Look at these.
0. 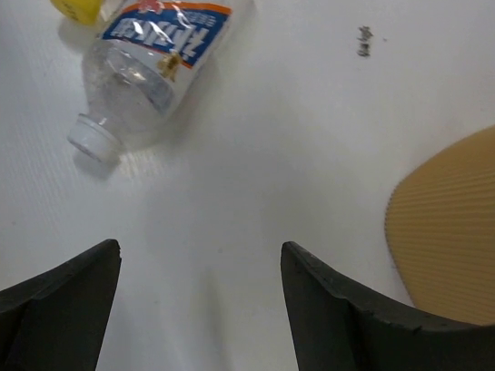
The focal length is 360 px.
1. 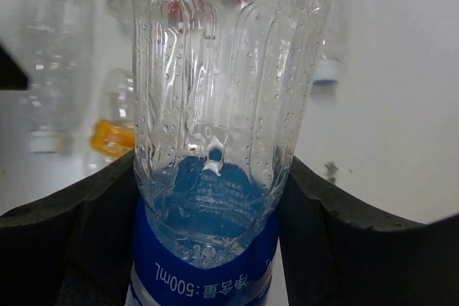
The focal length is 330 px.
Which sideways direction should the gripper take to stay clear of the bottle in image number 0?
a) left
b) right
b) right
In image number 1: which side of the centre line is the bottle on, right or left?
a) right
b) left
b) left
